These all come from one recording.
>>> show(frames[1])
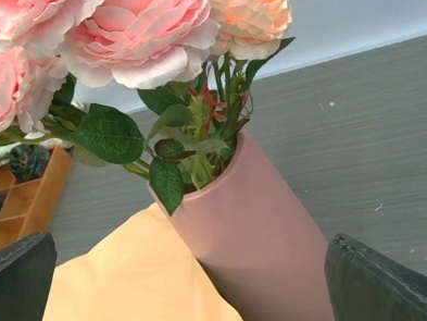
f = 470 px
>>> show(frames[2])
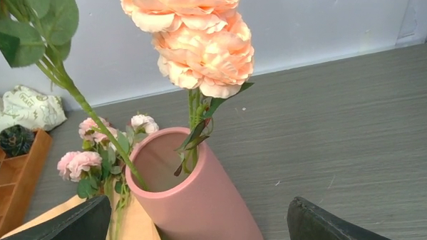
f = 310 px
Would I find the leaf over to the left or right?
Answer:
left
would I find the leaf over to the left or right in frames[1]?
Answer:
left
